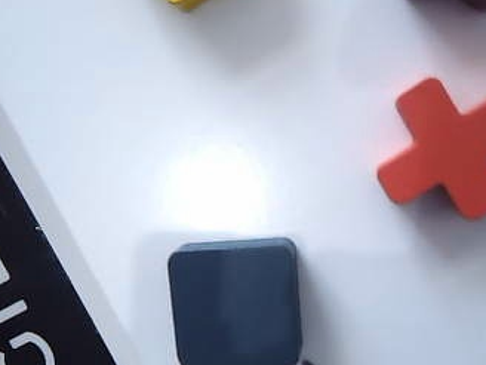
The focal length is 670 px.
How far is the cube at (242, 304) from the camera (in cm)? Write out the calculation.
Physical size ≈ 3.2 cm
Opposite edges: (172, 309), (298, 301)
Size in the image = √((298 - 172)² + (309 - 301)²) = 126 px
Depth = focal length · physical size / size in the image = 670 · 3.2 / 126 = 17.0 cm
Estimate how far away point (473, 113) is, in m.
0.152
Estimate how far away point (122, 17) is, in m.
0.175
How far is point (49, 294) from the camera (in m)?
0.238
